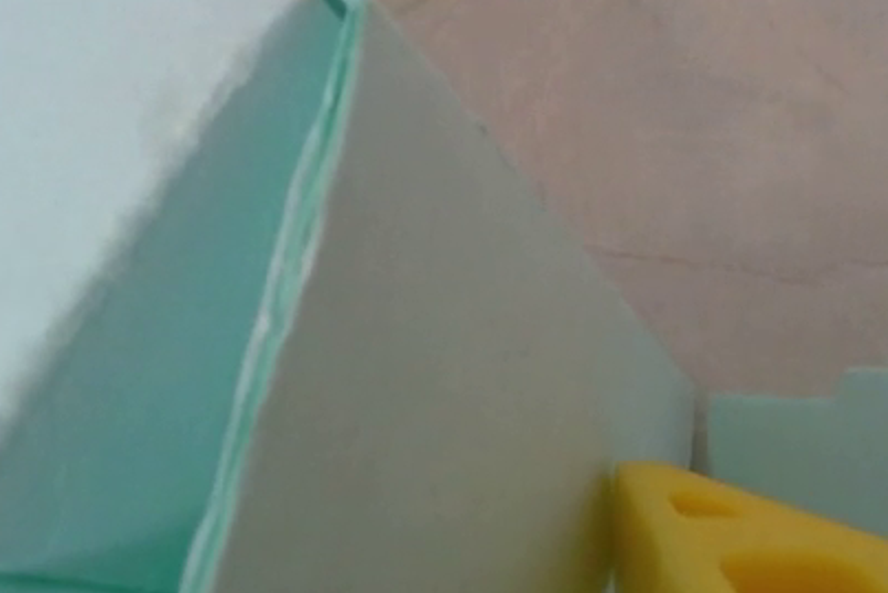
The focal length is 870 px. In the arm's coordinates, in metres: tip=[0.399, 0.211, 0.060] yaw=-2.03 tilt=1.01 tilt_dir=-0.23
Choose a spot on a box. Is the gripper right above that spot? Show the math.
Box: pixel (23, 223)
Going straight down, the gripper lands at: (464, 508)
Gap right in the picture: about -0.008 m
Gap up in the picture: about 0.009 m
Picture right, in the arm's axes = (cos(yaw), sin(yaw)) = (cos(-2.03), sin(-2.03)) = (-0.443, -0.896)
Picture up, in the arm's axes = (-sin(yaw), cos(yaw)) = (0.896, -0.443)
Move = gap right * picture right + gap up * picture up = -0.008 * (-0.443, -0.896) + 0.009 * (0.896, -0.443) = (0.012, 0.003) m
Target = tip + move = (0.399, 0.211) + (0.012, 0.003) = (0.411, 0.214) m
Length of the move = sqrt(0.012^2 + 0.003^2) = 0.012 m
Lined up (within 0.02 m)? 0.012 < 0.02, so yes
